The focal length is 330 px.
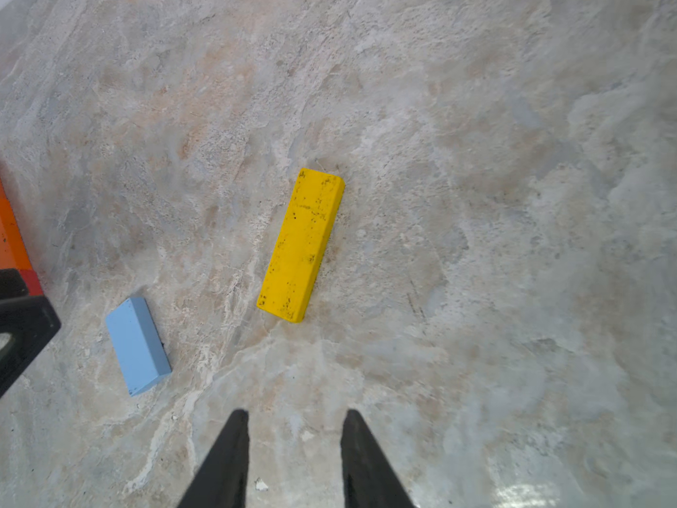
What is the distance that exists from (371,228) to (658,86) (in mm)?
167

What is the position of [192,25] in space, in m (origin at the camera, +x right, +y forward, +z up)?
(-0.133, 0.273, 0.192)

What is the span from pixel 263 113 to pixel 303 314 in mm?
147

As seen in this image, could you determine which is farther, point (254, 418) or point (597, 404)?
point (254, 418)

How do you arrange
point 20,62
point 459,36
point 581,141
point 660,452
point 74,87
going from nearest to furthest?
1. point 660,452
2. point 581,141
3. point 459,36
4. point 74,87
5. point 20,62

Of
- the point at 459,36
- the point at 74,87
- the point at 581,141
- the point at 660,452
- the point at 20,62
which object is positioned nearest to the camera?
the point at 660,452

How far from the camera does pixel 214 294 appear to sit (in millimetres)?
233

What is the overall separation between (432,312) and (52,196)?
349 mm

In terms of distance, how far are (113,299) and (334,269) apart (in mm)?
186

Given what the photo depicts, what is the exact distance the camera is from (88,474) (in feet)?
0.763

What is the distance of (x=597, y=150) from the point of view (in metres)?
0.198

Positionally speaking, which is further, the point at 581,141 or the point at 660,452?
the point at 581,141

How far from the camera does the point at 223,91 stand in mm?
256

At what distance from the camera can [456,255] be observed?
0.672 ft

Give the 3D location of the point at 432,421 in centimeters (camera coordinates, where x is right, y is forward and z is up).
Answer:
(5.1, 19.4, -8.7)

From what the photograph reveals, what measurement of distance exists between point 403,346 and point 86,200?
29.3 cm

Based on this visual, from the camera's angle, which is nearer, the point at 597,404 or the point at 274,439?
the point at 597,404

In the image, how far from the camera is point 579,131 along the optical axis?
0.660 ft

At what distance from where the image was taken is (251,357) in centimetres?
22.1

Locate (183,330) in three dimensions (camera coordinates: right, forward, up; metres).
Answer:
(-0.117, 0.234, -0.053)

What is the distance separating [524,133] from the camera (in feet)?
0.678

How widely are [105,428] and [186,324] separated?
100 millimetres

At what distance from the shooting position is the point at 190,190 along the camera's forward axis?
250 mm
